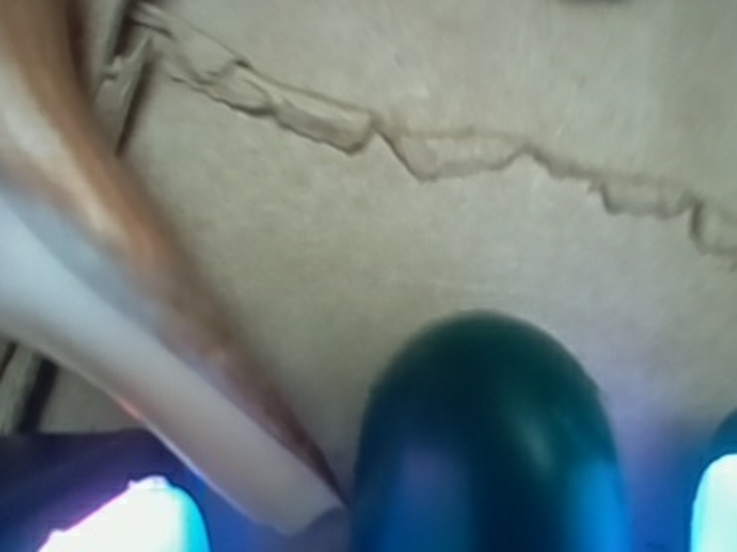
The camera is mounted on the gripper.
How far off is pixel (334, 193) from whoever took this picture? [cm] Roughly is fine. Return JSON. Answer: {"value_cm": 7}
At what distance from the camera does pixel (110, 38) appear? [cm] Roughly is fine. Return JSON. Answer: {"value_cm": 7}
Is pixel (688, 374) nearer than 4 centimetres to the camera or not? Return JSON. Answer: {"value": false}
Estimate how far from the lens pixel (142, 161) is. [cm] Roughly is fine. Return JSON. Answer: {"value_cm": 7}
